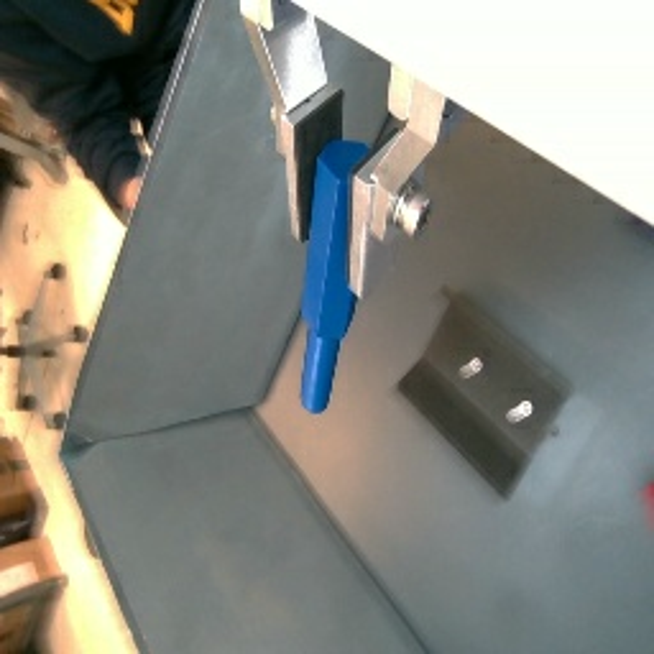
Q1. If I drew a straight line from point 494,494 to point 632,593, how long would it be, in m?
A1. approximately 0.108 metres

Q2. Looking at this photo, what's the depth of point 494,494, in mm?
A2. approximately 365 millimetres

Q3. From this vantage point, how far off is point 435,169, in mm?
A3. approximately 413 millimetres

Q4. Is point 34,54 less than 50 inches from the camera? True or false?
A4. true

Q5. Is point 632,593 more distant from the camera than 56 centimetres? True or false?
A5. false

